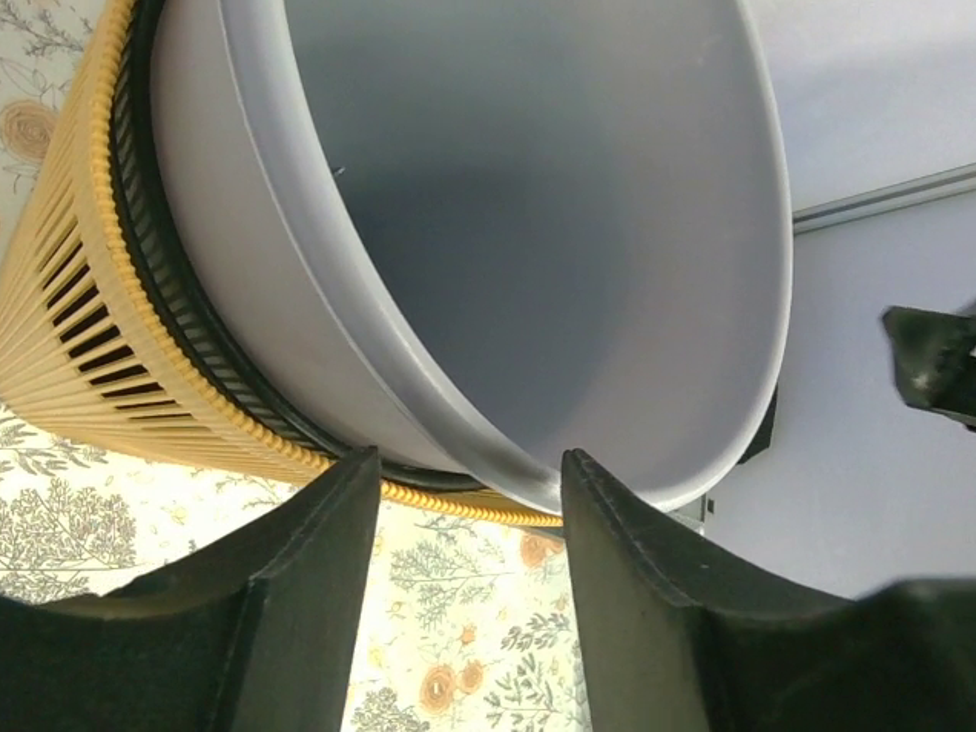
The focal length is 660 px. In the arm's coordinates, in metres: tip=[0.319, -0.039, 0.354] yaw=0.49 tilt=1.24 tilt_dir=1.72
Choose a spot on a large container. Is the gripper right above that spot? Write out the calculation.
Large container: at (583, 270)
Spot straight below the gripper: (471, 453)
Gap right in the image ≈ 0.123 m
Gap up in the image ≈ 0.094 m
Image right, in the arm's axes = (cos(yaw), sin(yaw)) = (cos(0.49), sin(0.49)) = (0.882, 0.471)
Image up, in the arm's axes = (-sin(yaw), cos(yaw)) = (-0.471, 0.882)
Move = gap right × image right + gap up × image up = 0.123 × (0.882, 0.471) + 0.094 × (-0.471, 0.882) = (0.064, 0.141) m
Goal = tip + move = (0.319, -0.039) + (0.064, 0.141) = (0.383, 0.102) m
Length of the move = √(0.064² + 0.141²) = 0.155 m
Lined up (within 0.02 m)? 0.155 ≥ 0.02, so no
